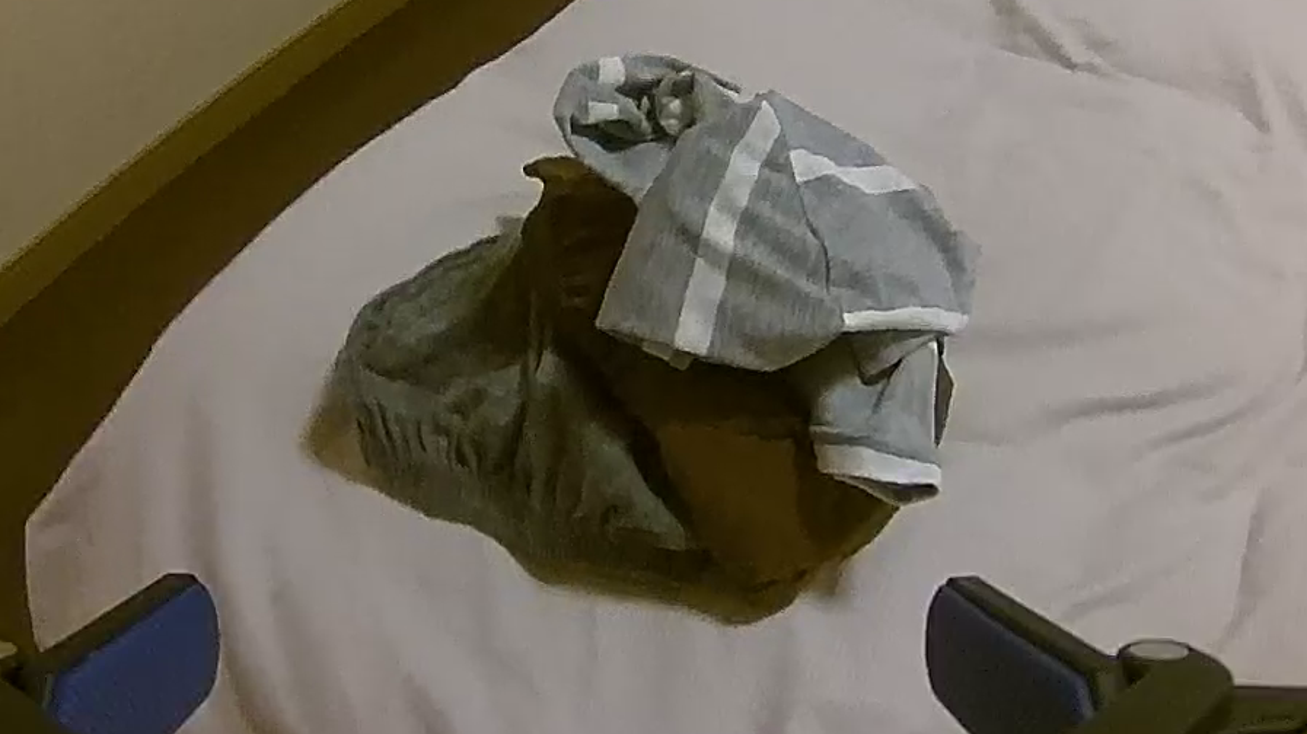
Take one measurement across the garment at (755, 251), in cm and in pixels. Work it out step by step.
Actual size ≈ 21.5 cm
Endpoints: (558, 126), (943, 370)
Apparent size = √((943 - 558)² + (370 - 126)²) = 456 px
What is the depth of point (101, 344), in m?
1.982
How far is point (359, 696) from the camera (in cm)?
51.9
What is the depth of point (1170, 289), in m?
0.628
